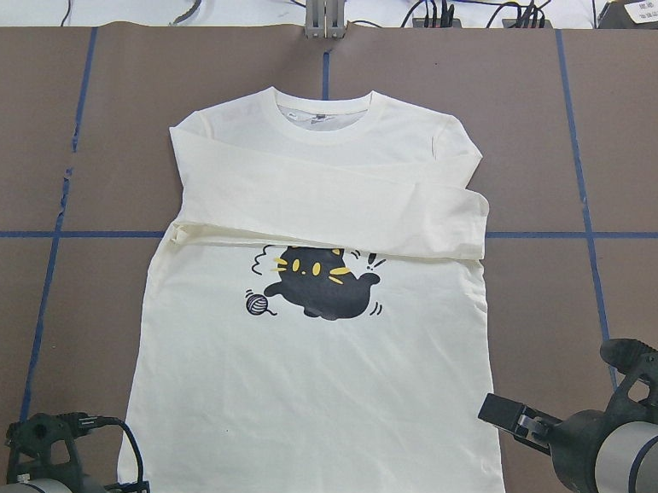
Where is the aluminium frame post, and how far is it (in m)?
(324, 19), 0.989 m
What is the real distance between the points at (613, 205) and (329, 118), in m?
0.469
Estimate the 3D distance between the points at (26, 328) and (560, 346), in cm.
74.9
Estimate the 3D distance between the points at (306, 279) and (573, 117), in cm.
52.2
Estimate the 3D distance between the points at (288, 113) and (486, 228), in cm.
37.1
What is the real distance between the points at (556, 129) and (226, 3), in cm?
70.2
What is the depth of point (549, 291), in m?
0.869
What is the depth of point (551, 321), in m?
0.854
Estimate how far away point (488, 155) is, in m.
0.949
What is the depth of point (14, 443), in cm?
58.1
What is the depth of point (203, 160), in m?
0.917
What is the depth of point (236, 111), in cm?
97.2
